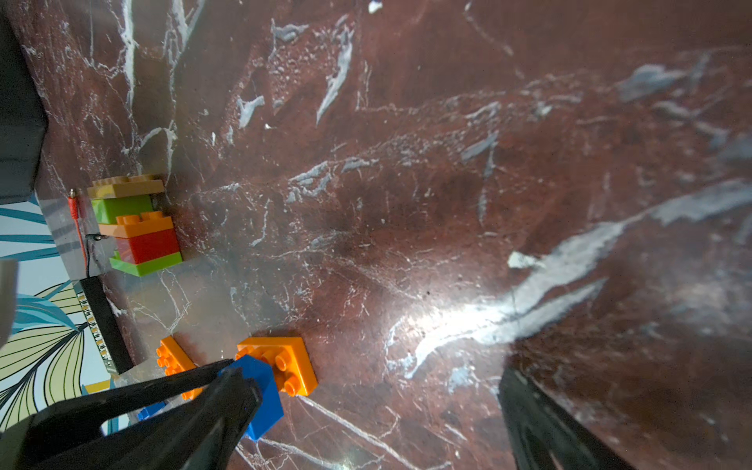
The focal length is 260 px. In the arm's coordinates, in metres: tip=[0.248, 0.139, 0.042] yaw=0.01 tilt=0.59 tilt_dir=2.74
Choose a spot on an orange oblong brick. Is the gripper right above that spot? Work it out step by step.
Orange oblong brick: pixel (283, 353)
Where the gripper would land: (409, 331)
Gap right in the picture ~ -0.079 m
Gap up in the picture ~ -0.036 m
Picture right, in the arm's axes = (cos(yaw), sin(yaw)) = (cos(0.01), sin(0.01)) = (1.000, 0.010)
Picture up, in the arm's axes = (-sin(yaw), cos(yaw)) = (-0.010, 1.000)
Move = gap right * picture right + gap up * picture up = -0.079 * (1.000, 0.010) + (-0.036) * (-0.010, 1.000) = (-0.079, -0.037) m
New position = tip + move = (0.248, 0.139) + (-0.079, -0.037) = (0.169, 0.102) m
Distance to move = sqrt((-0.079)**2 + (-0.037)**2) = 0.087 m
Lined up (within 0.02 m)? 0.087 >= 0.02, so no
